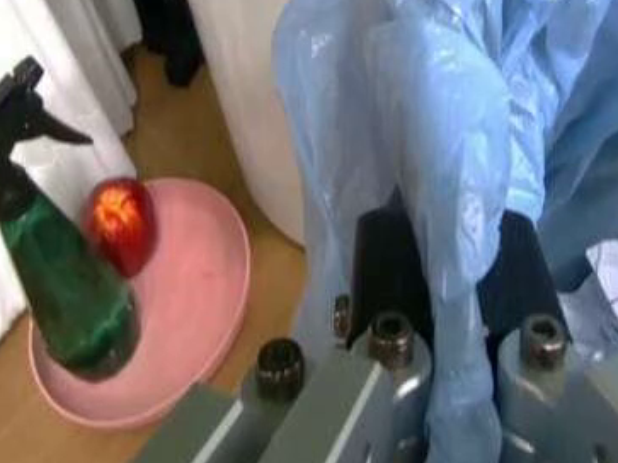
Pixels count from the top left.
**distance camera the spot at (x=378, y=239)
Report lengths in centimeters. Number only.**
11.6

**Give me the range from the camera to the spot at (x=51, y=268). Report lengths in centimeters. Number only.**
48.9

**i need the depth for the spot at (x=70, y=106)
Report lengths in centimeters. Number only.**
55.5

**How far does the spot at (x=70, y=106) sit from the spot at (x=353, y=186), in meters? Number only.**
0.489

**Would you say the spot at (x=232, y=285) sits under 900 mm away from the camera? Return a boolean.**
true

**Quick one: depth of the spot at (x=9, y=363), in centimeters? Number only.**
59.5

